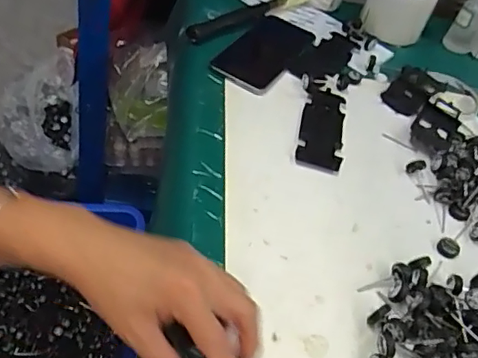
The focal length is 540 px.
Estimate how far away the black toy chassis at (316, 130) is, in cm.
58.5
